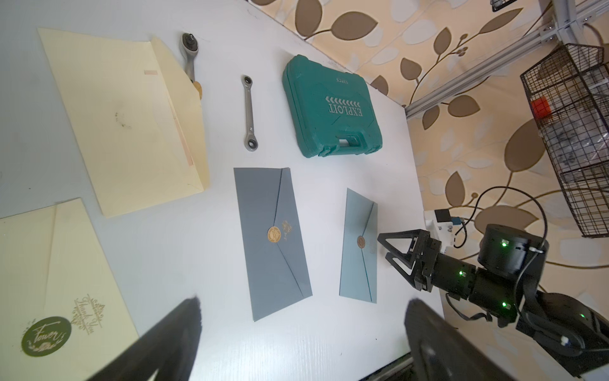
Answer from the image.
What is the projected distance from the fingertips to the wrench at 250,139 along the approach direction? Round it. Tell me briefly.
About 31 cm.
Please say if the wrench at 250,139 is on the left or right of the tool. Tell me briefly.
Left, judging by the image.
How far forward, along the gripper's axis, is the round bronze sticker at 273,234 from the tips of the jaws? Round it. Answer in a sentence.
It's 23 cm.
9 cm forward along the gripper axis — would that still leave it short of the dark grey envelope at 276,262? Answer yes or no.
yes
In which direction and by how much should the end effector translate sideways to align with the dark grey envelope? Round it. Tell me briefly.
5 cm to the left.
Looking at this frame, should the TCP go left to align with the round bronze sticker at 273,234? Answer yes or no.
yes
